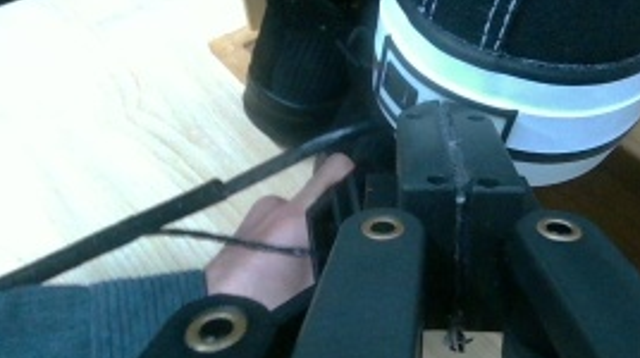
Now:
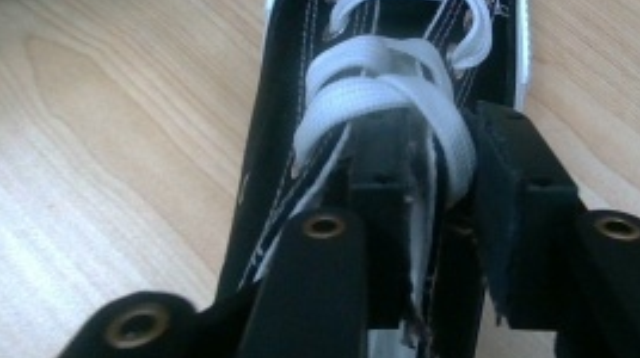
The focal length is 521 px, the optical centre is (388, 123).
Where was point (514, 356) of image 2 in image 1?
out of view
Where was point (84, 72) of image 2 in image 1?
out of view
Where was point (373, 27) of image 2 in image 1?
out of view
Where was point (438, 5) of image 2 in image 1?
out of view
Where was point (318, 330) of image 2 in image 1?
on the gripper
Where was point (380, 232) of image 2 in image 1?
on the gripper
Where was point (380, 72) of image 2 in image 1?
out of view
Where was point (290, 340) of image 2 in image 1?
on the gripper
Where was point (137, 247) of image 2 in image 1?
out of view
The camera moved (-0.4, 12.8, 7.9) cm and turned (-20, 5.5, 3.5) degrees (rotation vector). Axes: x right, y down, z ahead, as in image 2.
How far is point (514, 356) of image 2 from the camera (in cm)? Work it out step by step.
In image 1: out of view, so can't triangulate
Depth: about 16.5 cm
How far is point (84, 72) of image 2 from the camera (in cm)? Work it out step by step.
In image 1: out of view, so can't triangulate
Depth: about 18.8 cm
